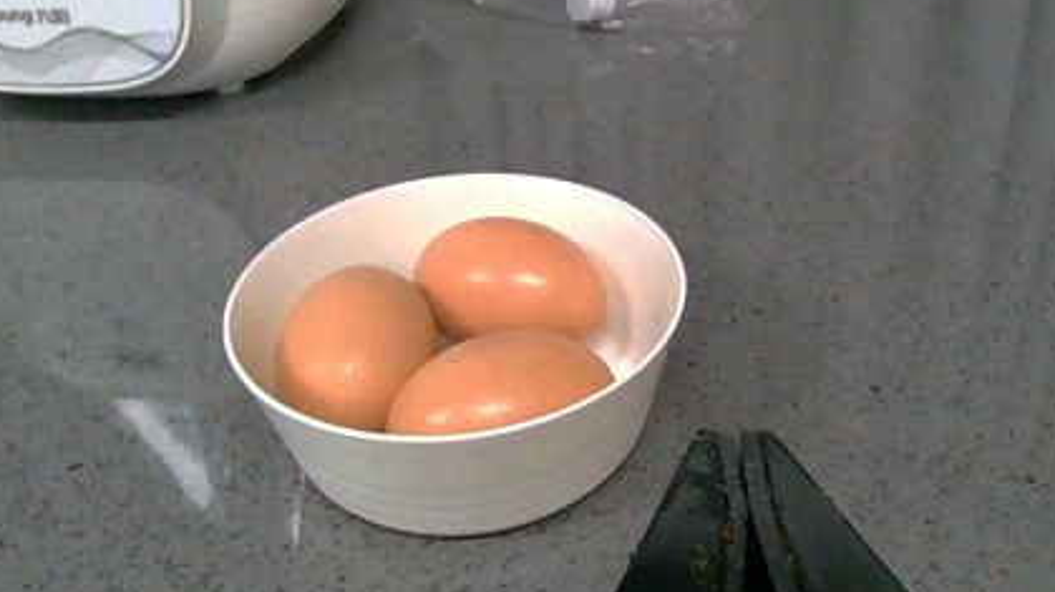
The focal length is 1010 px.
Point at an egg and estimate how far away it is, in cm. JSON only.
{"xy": [502, 379], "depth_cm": 23.6}
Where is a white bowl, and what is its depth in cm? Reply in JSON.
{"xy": [502, 479], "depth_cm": 23.0}
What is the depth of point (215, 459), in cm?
27.6
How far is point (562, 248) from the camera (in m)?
0.294
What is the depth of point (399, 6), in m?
0.603
